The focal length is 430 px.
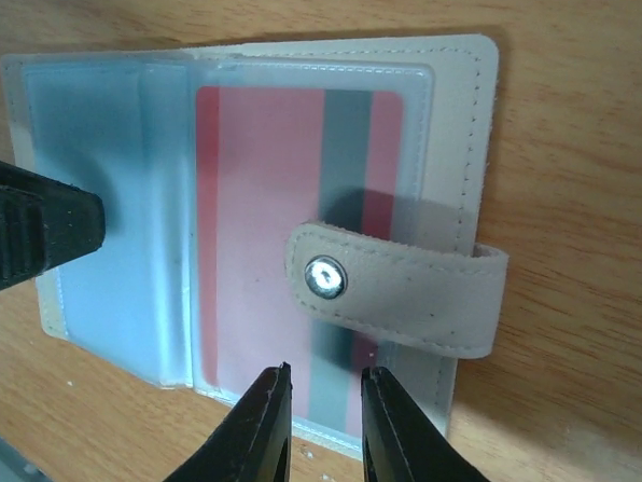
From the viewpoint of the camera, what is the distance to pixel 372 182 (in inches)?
3.62

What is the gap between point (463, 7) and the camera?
0.270 feet

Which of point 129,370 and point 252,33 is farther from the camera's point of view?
point 129,370

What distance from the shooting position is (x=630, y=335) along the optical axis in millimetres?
81

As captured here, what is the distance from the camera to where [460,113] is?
0.083 metres

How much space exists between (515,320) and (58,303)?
0.498 ft

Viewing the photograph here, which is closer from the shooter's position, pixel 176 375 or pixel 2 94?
pixel 176 375

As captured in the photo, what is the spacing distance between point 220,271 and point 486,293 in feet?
0.227

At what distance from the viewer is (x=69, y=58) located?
0.426 feet

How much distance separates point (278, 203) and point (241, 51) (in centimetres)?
3.8

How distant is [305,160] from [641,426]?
8.9 cm

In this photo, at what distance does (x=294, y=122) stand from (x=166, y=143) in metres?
0.040

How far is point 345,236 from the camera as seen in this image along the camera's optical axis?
0.086 metres

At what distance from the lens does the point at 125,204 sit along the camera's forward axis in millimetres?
125

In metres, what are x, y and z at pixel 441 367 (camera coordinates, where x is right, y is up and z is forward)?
(0.027, -0.029, 0.096)

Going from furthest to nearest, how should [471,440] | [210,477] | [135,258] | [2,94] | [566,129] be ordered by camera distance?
[2,94]
[135,258]
[471,440]
[566,129]
[210,477]

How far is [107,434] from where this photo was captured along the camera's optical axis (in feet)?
0.577

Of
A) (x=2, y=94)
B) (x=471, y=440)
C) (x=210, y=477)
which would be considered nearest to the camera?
(x=210, y=477)

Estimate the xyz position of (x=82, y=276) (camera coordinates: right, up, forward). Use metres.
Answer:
(-0.080, -0.012, 0.142)

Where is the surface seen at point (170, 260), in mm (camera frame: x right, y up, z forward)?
(-43, -6, 123)

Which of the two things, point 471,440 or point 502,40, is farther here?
point 471,440

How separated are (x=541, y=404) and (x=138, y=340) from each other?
116 mm

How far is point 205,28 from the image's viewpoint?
0.110 metres
